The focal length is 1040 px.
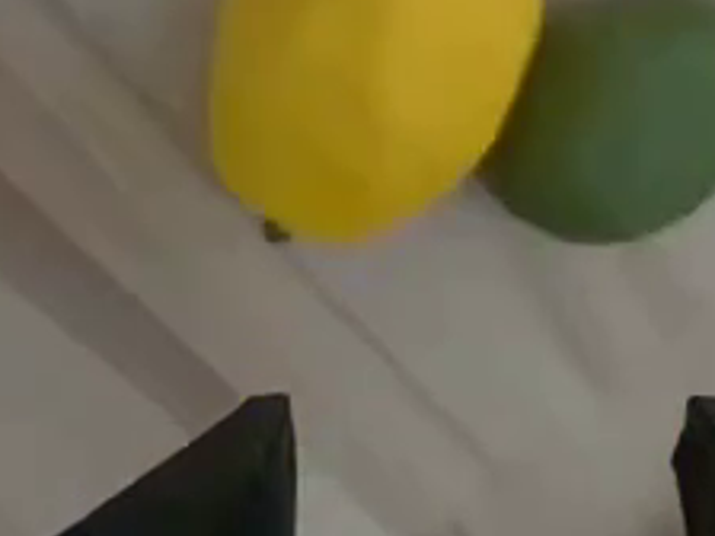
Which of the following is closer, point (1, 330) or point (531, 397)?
point (1, 330)

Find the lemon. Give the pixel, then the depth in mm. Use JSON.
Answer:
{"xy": [371, 39], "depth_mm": 152}

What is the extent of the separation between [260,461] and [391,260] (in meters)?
0.122

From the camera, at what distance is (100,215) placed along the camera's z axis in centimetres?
18.8

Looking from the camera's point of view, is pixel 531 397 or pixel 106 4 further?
pixel 531 397

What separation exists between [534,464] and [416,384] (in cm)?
3.7

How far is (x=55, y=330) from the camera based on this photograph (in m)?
0.191

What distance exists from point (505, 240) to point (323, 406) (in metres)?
0.051

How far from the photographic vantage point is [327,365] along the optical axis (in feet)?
0.692

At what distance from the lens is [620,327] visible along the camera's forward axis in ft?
0.758

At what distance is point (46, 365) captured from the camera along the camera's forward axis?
0.632 feet

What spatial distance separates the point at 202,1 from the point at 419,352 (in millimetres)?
83

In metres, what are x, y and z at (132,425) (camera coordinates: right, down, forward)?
(-0.043, 0.030, 0.201)

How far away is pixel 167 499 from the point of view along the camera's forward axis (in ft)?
0.265

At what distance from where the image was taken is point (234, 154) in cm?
16.8

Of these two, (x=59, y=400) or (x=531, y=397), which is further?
(x=531, y=397)

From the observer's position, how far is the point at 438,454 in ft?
0.740

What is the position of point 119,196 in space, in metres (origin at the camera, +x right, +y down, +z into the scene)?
(-0.042, -0.013, 0.188)

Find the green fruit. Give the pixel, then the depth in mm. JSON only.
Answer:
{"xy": [627, 113], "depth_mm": 172}
